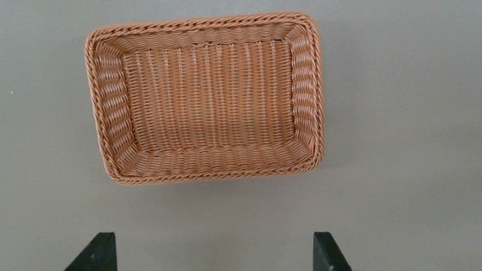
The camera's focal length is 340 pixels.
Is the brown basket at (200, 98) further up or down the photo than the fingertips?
up

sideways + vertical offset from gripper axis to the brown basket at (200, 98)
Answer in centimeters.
left by 4.9 centimeters / up by 5.2 centimeters

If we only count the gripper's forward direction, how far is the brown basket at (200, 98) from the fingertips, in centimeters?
39.0 centimeters

